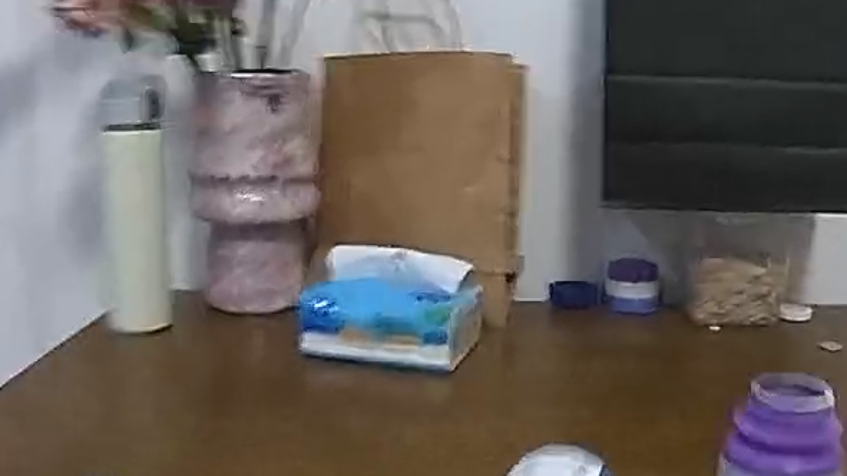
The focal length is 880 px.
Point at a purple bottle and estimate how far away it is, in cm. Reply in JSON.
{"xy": [786, 446], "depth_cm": 39.2}
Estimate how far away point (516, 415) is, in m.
0.631
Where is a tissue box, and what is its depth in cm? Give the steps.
Location: (387, 304)
Opposite edges: (382, 365), (398, 248)
Size in the image = sqrt((398 - 382)^2 + (365 - 248)^2) = 118 px
True size ≈ 10.3 cm
Depth = focal length * true size / size in the image = 880 * 10.3 / 118 = 76.8 cm
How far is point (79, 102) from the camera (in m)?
0.919
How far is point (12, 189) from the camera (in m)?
0.936
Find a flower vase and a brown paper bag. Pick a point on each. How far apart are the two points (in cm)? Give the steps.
Flower vase: pixel (251, 122), depth ≈ 80.8 cm
Brown paper bag: pixel (419, 136), depth ≈ 86.7 cm
Difference across the image ≈ 15.6 cm
Depth difference = 86.7 - 80.8 = 5.9 cm
Distance = sqrt(difference across the image^2 + depth difference^2) = sqrt(15.6^2 + 5.9^2) = 16.7 cm
